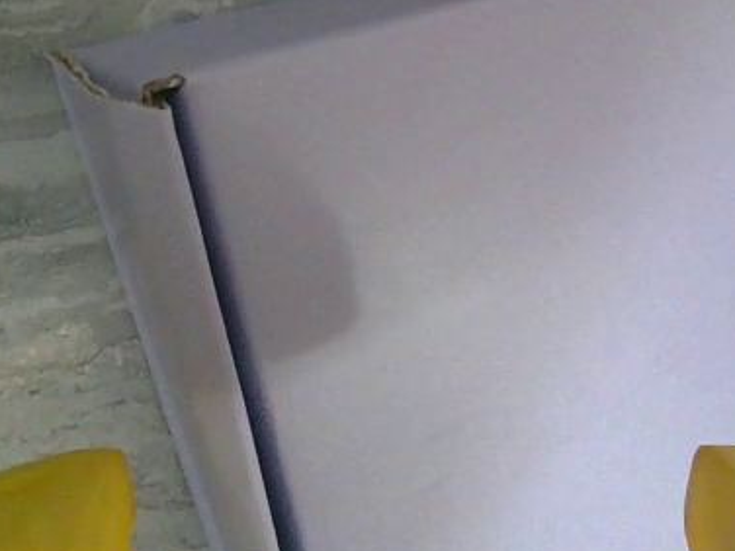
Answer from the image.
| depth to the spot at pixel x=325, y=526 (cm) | 11.9 |
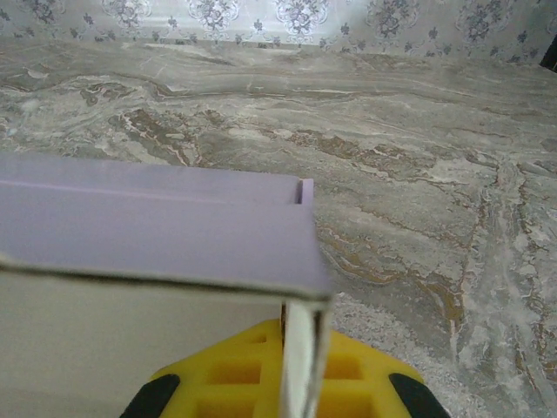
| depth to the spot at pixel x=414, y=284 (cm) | 19.5 |
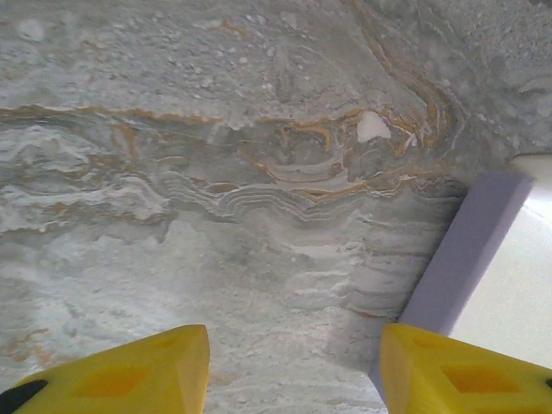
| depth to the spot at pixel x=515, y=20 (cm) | 23.0 |
